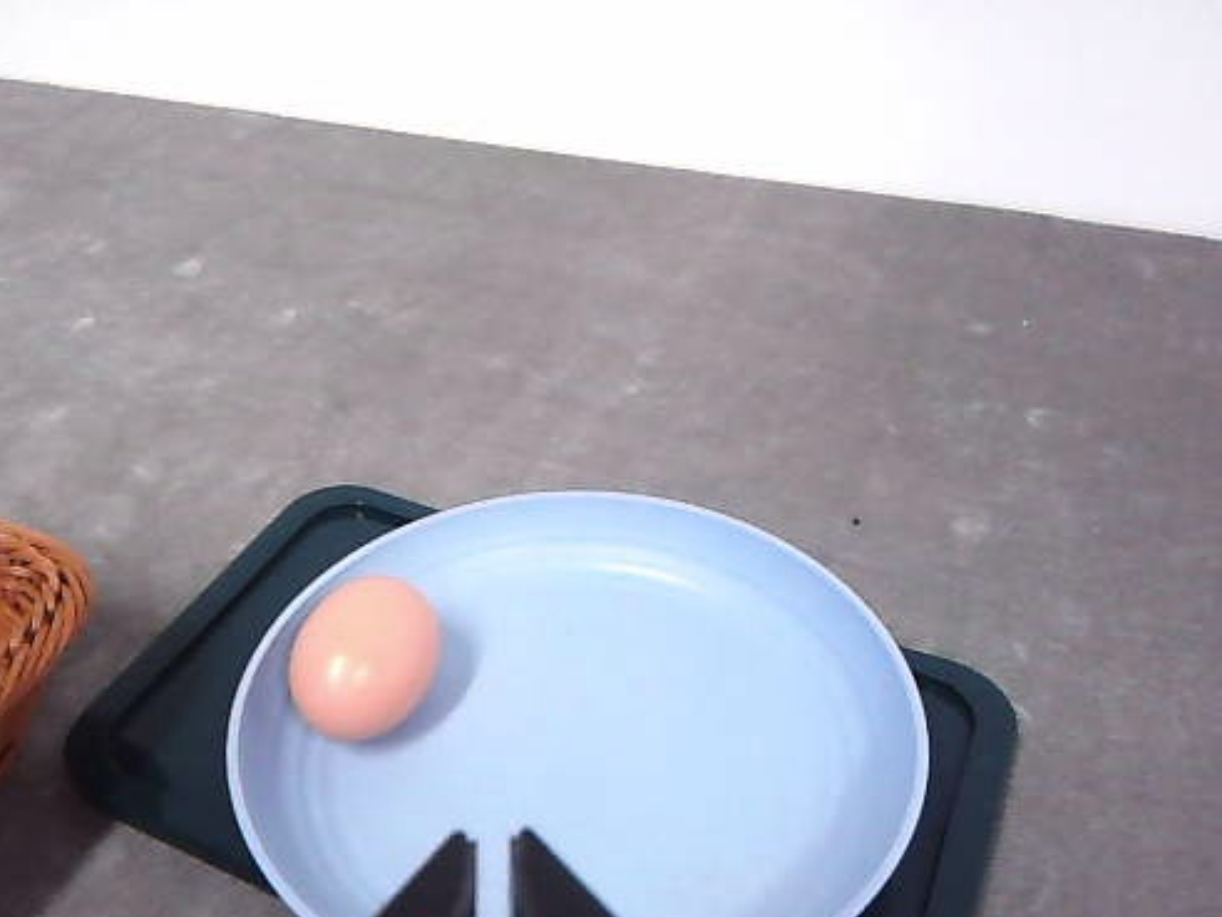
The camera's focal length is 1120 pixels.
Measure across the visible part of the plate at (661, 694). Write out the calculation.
True span ≈ 19.4 cm
Edge pixels: (226, 765), (924, 732)
Span in the image = √((924 - 226)² + (765 - 732)²) = 699 px
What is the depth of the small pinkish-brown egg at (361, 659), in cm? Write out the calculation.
True span ≈ 5.2 cm
Edge pixels: (304, 717), (424, 598)
Span in the image = √((424 - 304)² + (717 - 598)²) = 169 px
Depth = focal length × true span / span in the image = 1120 × 5.2 / 169 = 34.5 cm
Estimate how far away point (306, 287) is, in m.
0.585
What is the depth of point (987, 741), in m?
0.341
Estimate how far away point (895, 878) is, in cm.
31.2
